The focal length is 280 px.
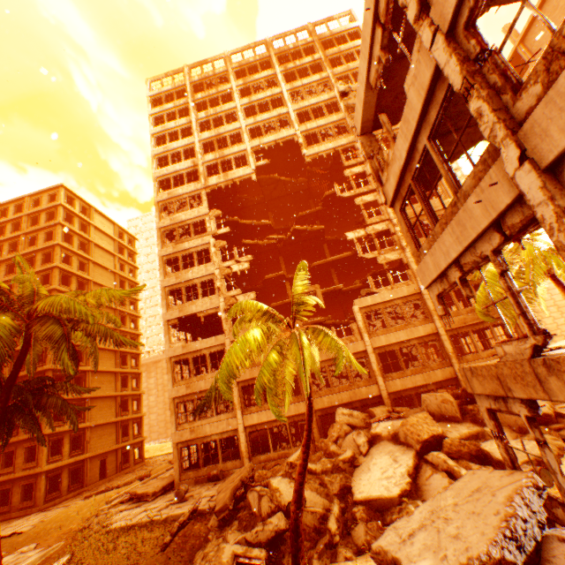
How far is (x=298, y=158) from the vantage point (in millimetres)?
30719

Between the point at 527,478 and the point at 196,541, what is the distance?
494 inches

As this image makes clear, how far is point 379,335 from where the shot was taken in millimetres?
20172

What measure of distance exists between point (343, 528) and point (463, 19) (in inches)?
554

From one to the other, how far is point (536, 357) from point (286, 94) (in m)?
32.1

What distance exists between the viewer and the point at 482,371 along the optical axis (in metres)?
6.50

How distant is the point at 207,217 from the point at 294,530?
77.2 ft

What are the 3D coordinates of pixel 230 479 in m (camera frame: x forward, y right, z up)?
(14.58, -2.67, -10.18)

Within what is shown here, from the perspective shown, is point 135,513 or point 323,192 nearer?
point 135,513

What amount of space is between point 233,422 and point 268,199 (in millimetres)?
22264

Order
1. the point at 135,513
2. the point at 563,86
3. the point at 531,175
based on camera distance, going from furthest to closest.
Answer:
the point at 135,513
the point at 531,175
the point at 563,86

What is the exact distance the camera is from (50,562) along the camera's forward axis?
14.4 m

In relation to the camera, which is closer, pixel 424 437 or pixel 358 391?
pixel 424 437

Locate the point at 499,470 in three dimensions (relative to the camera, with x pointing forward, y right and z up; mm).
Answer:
(5660, 4342, -3776)

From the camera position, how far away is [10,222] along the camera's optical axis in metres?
37.4

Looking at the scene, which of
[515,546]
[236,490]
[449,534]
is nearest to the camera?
[515,546]

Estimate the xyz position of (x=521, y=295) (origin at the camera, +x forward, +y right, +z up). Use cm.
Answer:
(498, 421, -23)

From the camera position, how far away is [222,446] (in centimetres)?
2708

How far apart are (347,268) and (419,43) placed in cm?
2595

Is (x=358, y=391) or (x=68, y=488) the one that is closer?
(x=358, y=391)

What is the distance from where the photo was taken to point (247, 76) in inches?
1233

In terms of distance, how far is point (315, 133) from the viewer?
2817 cm

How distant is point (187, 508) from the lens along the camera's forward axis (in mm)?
14031
